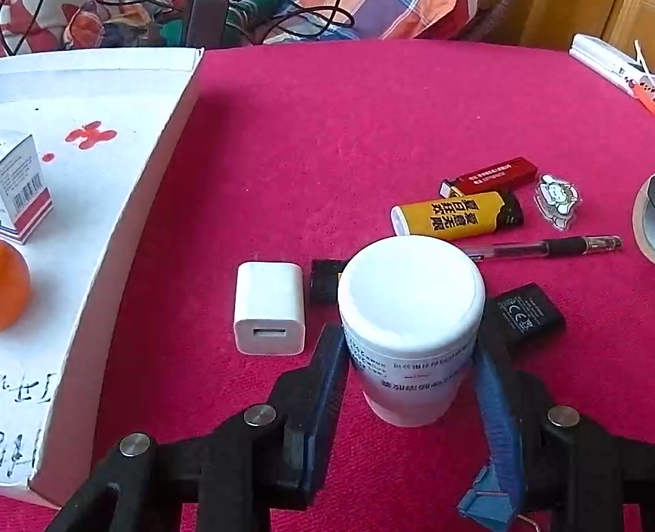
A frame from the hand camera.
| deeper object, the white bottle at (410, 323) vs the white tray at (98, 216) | white tray |
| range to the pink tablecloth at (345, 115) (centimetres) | 31 |
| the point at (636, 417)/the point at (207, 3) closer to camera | point at (636, 417) |
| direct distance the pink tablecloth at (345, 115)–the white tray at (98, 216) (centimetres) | 19 |
